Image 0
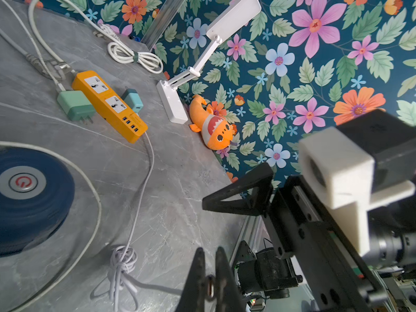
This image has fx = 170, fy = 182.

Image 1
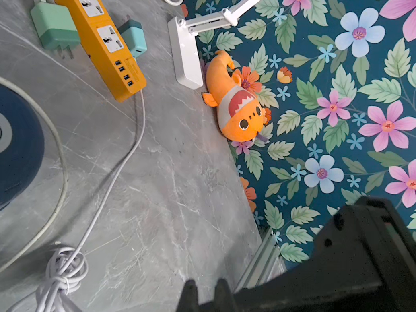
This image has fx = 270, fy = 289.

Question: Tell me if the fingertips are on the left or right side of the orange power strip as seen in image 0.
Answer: right

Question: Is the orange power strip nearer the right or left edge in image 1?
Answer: left

